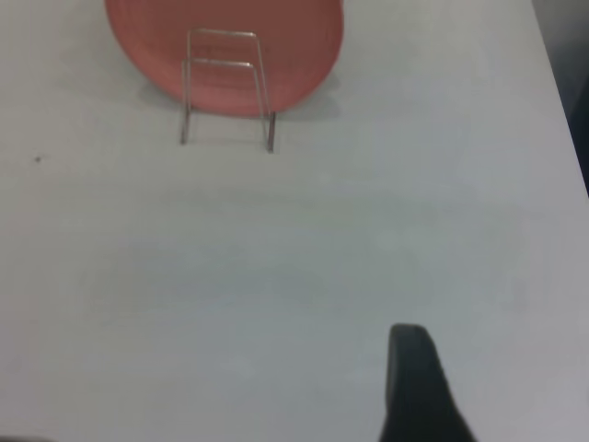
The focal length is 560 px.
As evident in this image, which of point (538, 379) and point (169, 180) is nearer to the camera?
point (538, 379)

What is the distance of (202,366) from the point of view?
0.44 metres

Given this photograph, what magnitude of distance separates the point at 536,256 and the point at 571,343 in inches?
3.15

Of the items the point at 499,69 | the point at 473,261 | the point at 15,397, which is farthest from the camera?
the point at 499,69

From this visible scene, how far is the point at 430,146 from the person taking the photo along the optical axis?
21.99 inches

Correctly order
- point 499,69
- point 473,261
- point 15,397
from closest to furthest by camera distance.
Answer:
1. point 15,397
2. point 473,261
3. point 499,69

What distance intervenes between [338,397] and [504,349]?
0.14m

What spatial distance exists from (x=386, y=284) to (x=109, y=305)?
232 mm

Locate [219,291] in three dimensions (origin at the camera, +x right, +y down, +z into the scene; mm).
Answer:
(-59, 55, 469)

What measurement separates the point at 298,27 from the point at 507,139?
0.24 m

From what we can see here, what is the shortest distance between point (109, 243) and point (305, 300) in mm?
177

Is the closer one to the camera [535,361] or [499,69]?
[535,361]

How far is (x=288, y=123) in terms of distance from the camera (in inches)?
22.28

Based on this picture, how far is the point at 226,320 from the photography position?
1.498ft

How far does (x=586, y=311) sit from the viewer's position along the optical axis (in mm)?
474

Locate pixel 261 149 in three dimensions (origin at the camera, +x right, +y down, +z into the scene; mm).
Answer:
(-27, -75, 548)

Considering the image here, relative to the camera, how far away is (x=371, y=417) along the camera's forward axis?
1.390 ft

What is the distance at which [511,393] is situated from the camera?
0.44m

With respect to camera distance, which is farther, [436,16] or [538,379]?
[436,16]

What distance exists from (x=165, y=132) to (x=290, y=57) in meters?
0.14

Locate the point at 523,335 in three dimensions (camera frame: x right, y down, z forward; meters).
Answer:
(0.191, 0.090, 0.461)

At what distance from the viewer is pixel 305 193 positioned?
52.3 centimetres

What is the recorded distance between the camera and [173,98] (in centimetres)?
57.6
